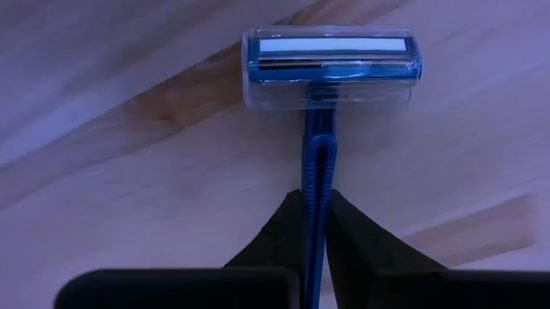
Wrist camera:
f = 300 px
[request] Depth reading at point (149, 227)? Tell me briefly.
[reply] The scene depth at point (149, 227) is 11 centimeters.
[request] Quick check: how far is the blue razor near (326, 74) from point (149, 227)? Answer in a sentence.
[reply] Point (149, 227) lies at a distance from the blue razor near (326, 74) of about 8 centimeters.
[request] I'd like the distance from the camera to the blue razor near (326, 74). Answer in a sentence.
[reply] Looking through the camera, the blue razor near (326, 74) is about 7 centimeters away.
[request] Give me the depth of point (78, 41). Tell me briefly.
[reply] Point (78, 41) has a depth from the camera of 8 centimeters.
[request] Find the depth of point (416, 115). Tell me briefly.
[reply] The scene depth at point (416, 115) is 9 centimeters.
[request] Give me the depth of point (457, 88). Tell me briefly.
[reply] Point (457, 88) is at a depth of 8 centimeters.
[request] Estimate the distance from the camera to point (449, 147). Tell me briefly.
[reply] The distance from the camera to point (449, 147) is 9 centimeters.
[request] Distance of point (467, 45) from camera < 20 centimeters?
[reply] Yes.
